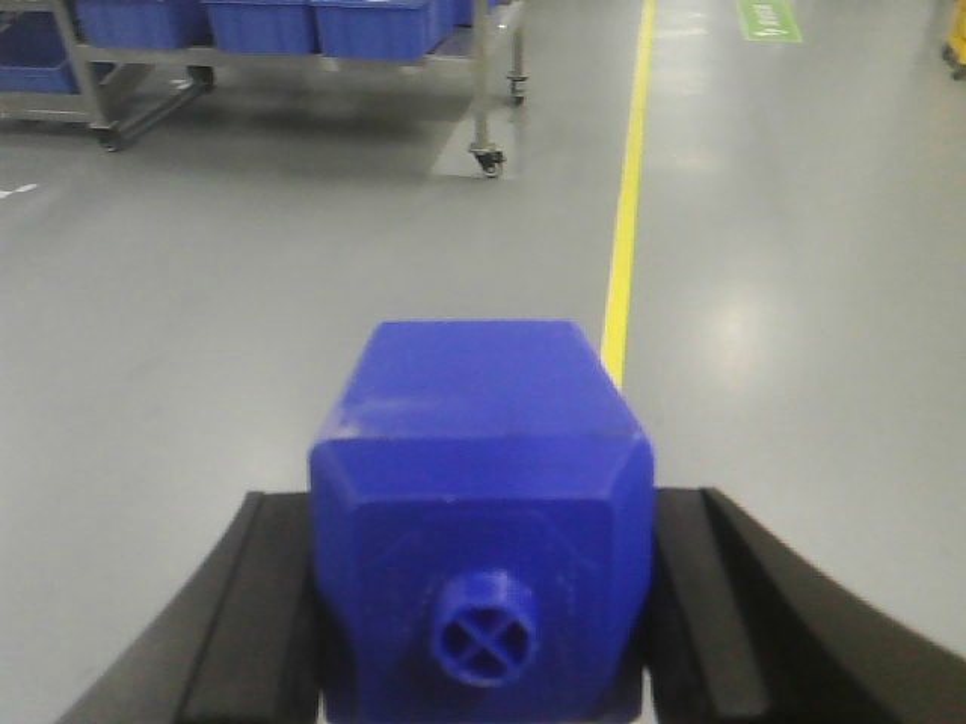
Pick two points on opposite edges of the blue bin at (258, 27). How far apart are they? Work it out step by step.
Real size ≈ 32.5 cm
Edge pixels: (213, 27), (314, 27)
Apparent size = 314 − 213 = 101 px
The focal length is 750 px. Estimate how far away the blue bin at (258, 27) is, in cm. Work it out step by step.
Depth = focal length × real size ÷ apparent size = 750 × 32.5 ÷ 101 = 241.3 cm
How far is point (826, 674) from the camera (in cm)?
7.2
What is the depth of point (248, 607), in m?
0.085
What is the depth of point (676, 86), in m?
3.050
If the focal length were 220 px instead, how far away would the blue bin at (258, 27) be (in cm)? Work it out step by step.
Depth = focal length × real size ÷ apparent size = 220 × 32.5 ÷ 101 = 70.8 cm
